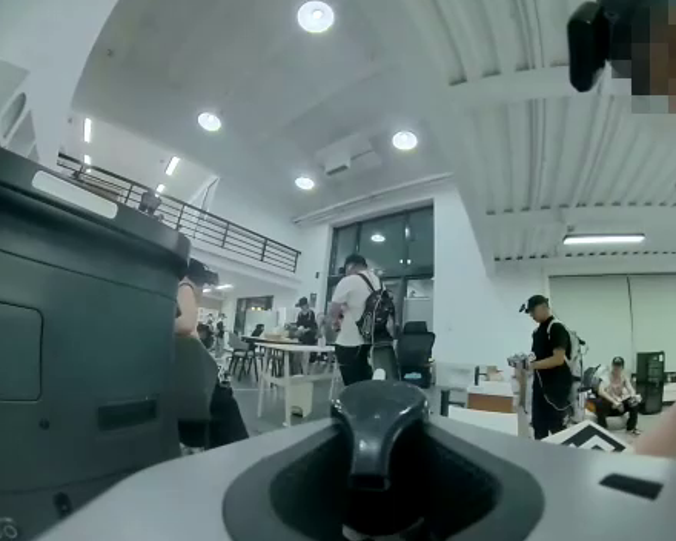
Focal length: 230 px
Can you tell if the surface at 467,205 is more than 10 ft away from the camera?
no
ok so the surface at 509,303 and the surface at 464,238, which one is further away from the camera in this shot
the surface at 464,238
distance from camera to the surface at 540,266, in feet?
approximately 11.2 ft
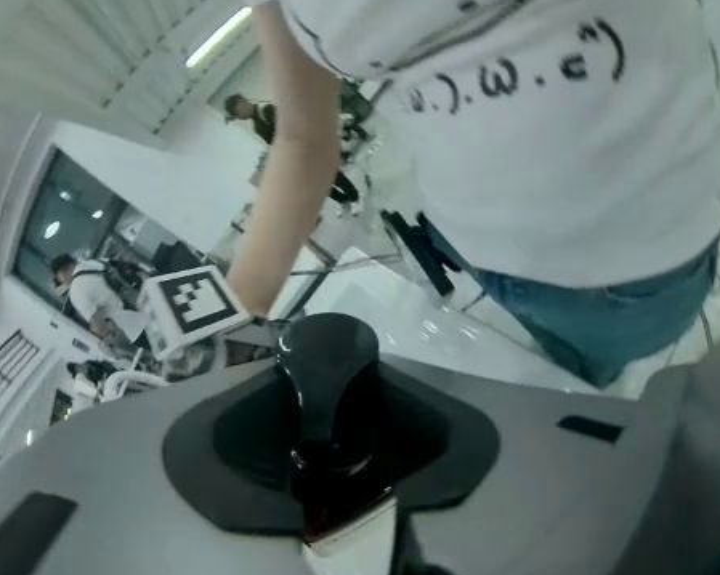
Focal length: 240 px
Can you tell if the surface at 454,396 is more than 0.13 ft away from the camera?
yes
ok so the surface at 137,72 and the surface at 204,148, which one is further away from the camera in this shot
the surface at 204,148
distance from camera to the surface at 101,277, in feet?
approximately 3.5 ft
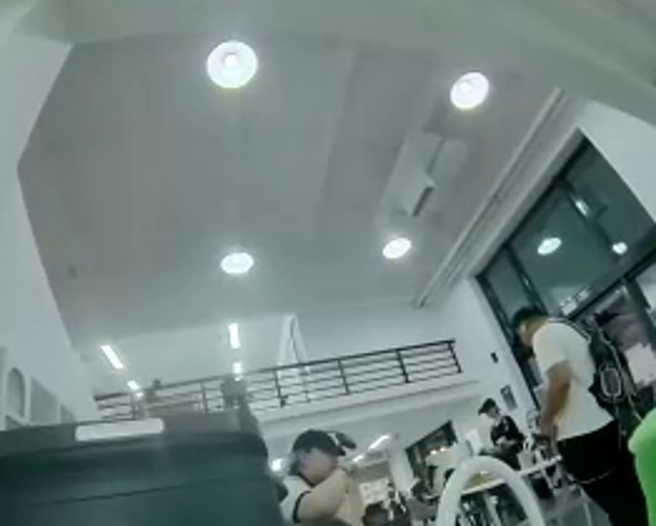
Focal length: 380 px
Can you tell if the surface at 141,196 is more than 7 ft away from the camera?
yes
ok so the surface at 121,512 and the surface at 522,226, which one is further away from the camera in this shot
the surface at 522,226
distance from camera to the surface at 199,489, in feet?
approximately 1.6 ft
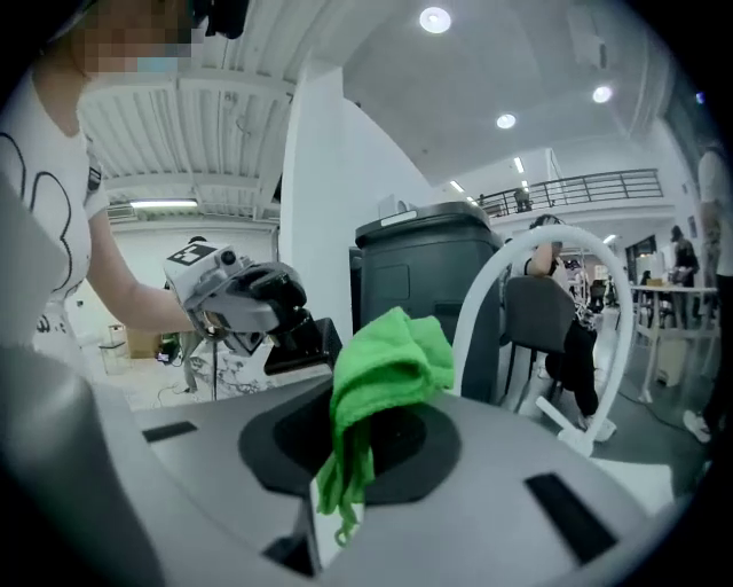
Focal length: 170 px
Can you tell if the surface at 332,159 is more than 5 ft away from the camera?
no
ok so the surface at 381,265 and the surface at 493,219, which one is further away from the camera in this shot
the surface at 493,219
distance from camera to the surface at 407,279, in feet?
approximately 1.9 ft
